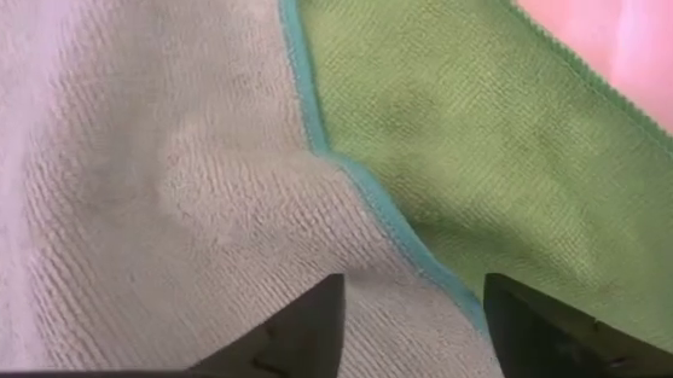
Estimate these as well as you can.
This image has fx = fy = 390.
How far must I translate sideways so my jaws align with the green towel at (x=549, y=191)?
Right 4 cm
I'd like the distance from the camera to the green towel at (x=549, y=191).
12 cm
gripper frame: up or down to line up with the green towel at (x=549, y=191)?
Up
